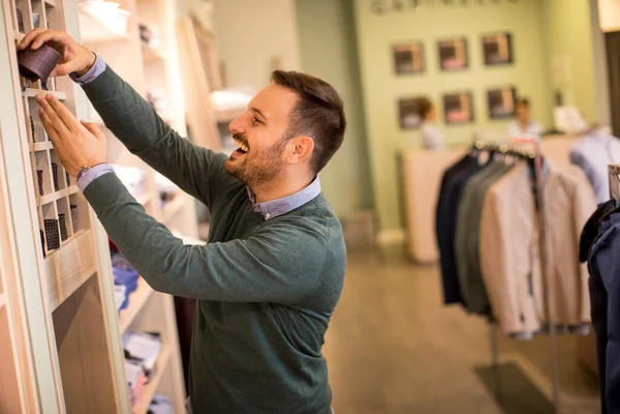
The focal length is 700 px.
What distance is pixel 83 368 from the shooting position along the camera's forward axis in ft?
5.95

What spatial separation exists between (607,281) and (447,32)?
6.91m

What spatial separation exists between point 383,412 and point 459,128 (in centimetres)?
560

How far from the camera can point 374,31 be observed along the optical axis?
27.1 feet

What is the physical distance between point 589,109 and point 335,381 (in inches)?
181

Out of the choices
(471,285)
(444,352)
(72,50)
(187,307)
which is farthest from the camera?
(444,352)

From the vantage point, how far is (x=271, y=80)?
1764 millimetres

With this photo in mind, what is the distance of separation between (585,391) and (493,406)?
0.48 metres

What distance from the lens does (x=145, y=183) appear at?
255 cm

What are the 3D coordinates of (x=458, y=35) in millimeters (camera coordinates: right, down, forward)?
(1764, -2034, 8336)

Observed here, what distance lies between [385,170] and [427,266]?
1.87 metres

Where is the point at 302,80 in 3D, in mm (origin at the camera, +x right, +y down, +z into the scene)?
(-19, -306, 1694)

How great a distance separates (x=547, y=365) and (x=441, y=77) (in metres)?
5.06

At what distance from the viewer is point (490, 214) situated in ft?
10.8

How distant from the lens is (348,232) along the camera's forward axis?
27.1 feet

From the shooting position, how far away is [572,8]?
7395 millimetres

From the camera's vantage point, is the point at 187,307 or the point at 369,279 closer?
the point at 187,307

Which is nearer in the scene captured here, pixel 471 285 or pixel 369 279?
pixel 471 285

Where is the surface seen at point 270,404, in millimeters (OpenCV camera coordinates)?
(-94, 467, 1661)

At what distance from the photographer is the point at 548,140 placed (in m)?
6.73

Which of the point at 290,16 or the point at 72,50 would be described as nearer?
the point at 72,50

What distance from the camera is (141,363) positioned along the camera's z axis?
242 centimetres

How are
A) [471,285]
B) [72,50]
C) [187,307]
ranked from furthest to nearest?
[471,285], [187,307], [72,50]
